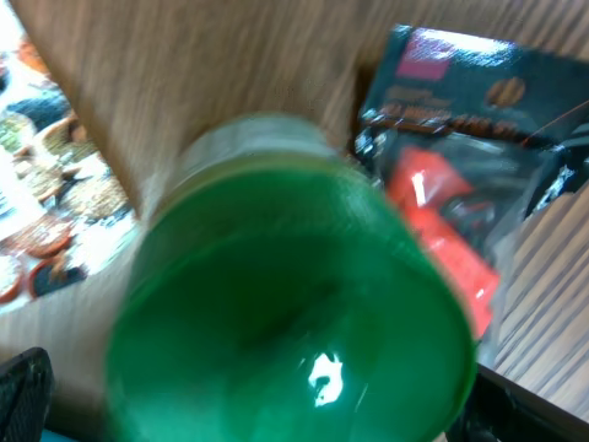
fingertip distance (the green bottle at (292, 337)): 3.6 cm
